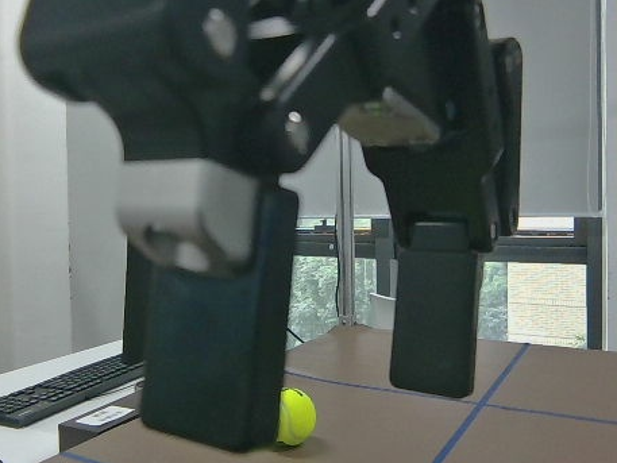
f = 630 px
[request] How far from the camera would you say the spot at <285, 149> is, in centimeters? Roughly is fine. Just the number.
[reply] 10
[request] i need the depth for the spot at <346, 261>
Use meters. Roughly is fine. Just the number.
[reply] 1.41
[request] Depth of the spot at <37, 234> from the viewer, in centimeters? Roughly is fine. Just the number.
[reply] 230
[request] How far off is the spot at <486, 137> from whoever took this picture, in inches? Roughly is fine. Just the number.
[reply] 7
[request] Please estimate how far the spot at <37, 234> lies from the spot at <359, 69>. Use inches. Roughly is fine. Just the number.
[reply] 95
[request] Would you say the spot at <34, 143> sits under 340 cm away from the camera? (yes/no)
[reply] Yes.
